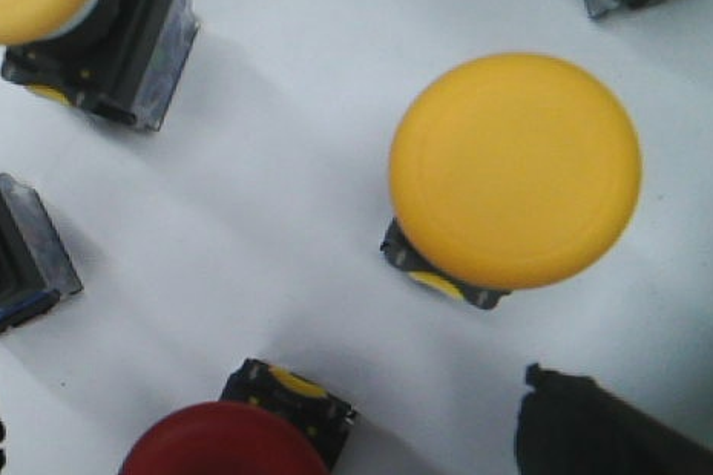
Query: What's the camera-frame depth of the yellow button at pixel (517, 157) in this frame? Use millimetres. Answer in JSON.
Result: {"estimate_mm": 118}
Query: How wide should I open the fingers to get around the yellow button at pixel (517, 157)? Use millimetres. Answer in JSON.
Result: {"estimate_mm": 38}
